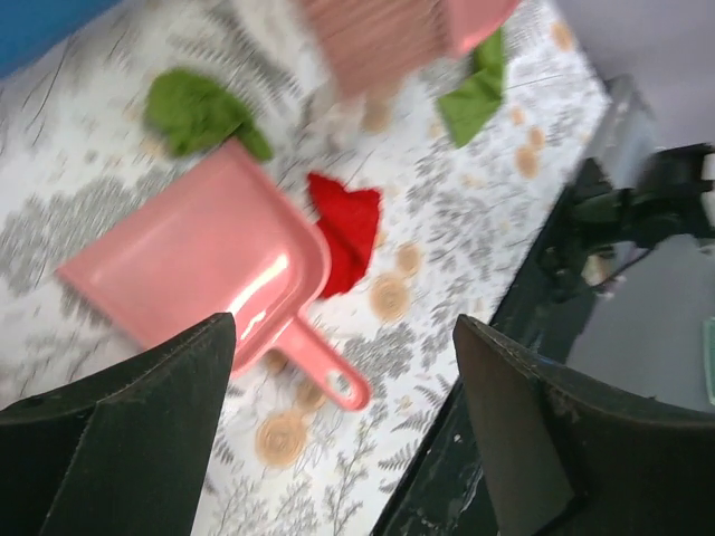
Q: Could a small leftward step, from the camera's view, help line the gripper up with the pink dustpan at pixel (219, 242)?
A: Yes.
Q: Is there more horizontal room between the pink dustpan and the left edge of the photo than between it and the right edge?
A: No.
